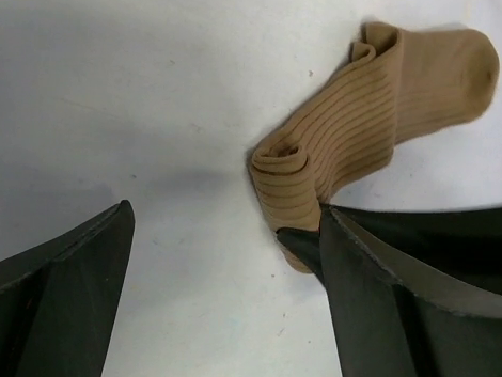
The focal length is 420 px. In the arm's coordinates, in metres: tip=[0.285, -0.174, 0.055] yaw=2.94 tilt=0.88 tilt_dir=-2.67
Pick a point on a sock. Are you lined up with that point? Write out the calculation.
Sock: at (408, 85)
Spot straight below the gripper: (155, 177)
Error right in the picture ~ 0.191 m
Error up in the picture ~ 0.019 m
Picture right, in the arm's axes = (cos(yaw), sin(yaw)) = (cos(2.94), sin(2.94)) = (-0.980, 0.200)
Picture up, in the arm's axes = (-sin(yaw), cos(yaw)) = (-0.200, -0.980)
Move = error right * picture right + error up * picture up = 0.191 * (-0.980, 0.200) + 0.019 * (-0.200, -0.980) = (-0.191, 0.020) m
Target = tip + move = (0.285, -0.174) + (-0.191, 0.020) = (0.094, -0.154) m
Distance to move = sqrt((-0.191)**2 + 0.020**2) = 0.192 m
Lined up (within 0.02 m)? 0.192 >= 0.02, so no
